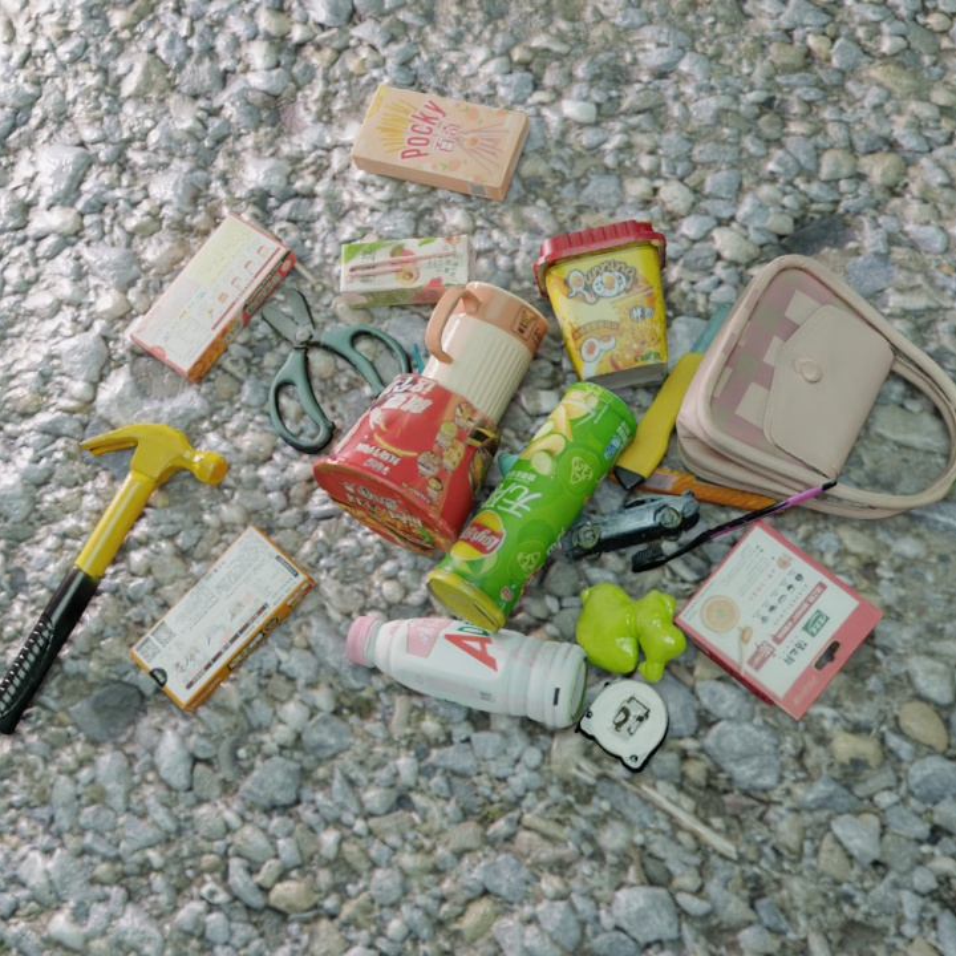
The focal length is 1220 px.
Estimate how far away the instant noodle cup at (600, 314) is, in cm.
106.1
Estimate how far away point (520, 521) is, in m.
0.959
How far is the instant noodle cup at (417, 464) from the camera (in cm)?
102.6
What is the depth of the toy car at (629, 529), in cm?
102.2
